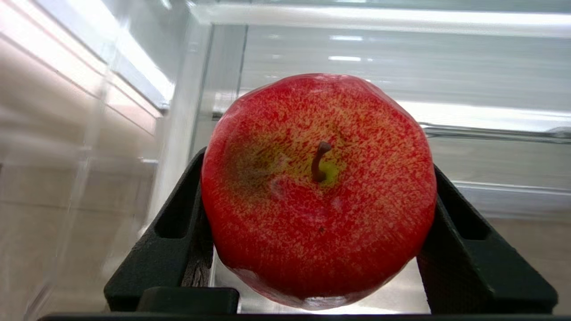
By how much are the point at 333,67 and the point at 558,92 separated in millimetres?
223

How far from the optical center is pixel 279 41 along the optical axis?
11.58 inches

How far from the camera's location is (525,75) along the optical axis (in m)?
0.283

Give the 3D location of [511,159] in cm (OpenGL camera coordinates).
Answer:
(25.7, 0.2, -32.3)

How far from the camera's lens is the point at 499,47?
28.7cm

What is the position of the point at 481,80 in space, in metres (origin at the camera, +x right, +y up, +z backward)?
(0.197, 0.082, -0.287)

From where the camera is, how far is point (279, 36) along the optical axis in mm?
293

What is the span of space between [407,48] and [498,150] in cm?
16.0

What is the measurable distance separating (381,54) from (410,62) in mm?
31

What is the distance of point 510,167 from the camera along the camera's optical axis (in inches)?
12.70

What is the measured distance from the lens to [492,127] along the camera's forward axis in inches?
12.63

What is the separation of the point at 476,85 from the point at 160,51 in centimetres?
31.0

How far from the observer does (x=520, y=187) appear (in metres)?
0.321

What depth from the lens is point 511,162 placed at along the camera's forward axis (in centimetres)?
32.3
